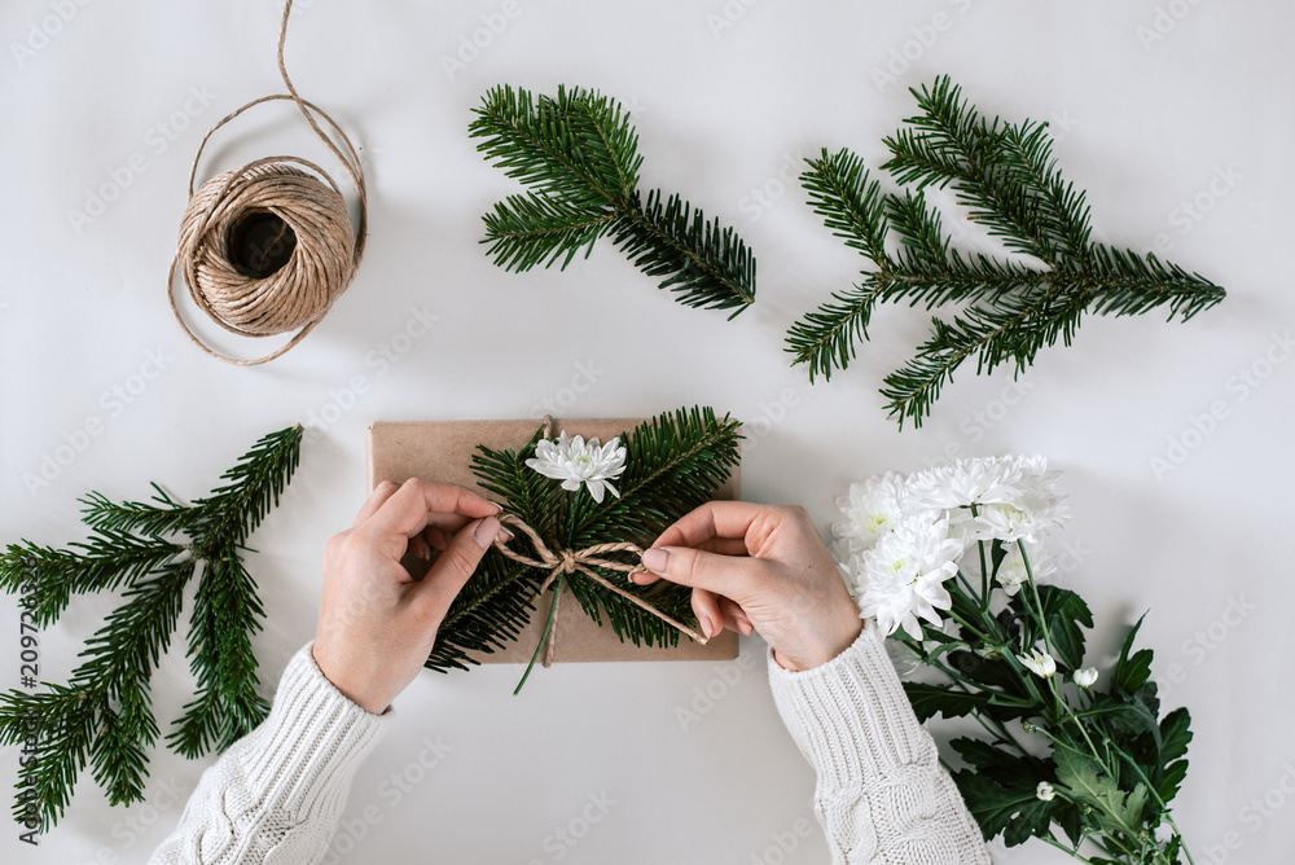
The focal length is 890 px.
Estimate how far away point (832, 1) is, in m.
0.559
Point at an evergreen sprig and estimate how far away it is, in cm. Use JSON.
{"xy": [974, 282], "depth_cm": 55.3}
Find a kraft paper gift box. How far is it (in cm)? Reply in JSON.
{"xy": [456, 466], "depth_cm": 55.3}
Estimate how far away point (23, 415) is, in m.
0.557
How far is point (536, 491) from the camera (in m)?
0.534
